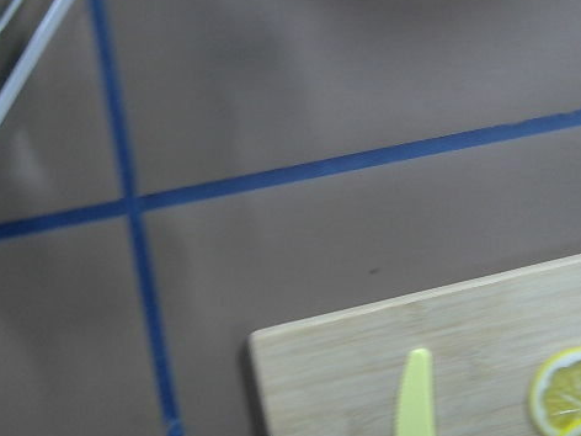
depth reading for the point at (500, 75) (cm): 35.1
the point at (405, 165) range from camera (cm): 34.8
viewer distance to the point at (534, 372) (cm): 33.6
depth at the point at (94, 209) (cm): 33.7
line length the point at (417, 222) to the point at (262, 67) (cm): 13.2
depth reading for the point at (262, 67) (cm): 34.3
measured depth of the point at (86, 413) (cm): 33.6
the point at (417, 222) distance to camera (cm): 34.8
